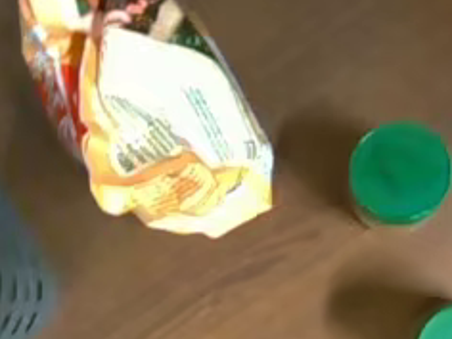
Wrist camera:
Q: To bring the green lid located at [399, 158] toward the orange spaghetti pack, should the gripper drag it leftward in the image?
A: yes
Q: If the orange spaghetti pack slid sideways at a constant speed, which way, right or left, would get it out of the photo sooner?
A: left
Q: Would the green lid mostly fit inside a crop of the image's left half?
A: no
